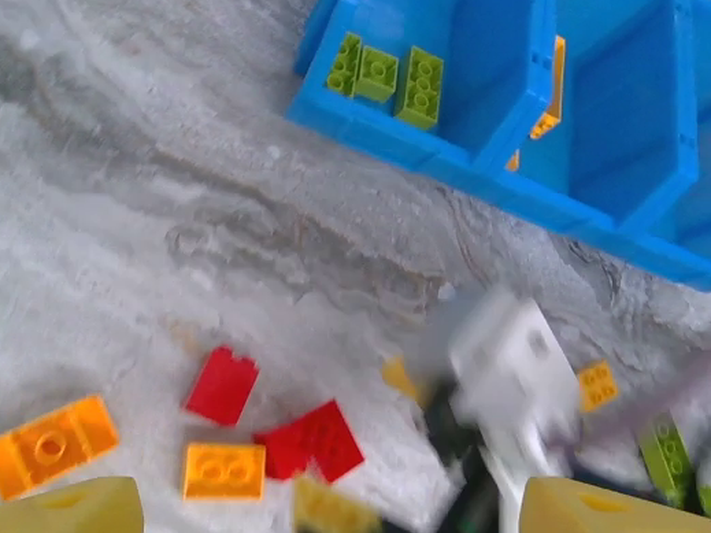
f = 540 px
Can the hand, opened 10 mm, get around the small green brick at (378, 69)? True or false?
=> False
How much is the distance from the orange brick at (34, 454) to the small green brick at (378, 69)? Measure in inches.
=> 14.3 in
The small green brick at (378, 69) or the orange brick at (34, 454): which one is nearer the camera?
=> The orange brick
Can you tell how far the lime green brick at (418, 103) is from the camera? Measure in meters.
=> 0.435 m
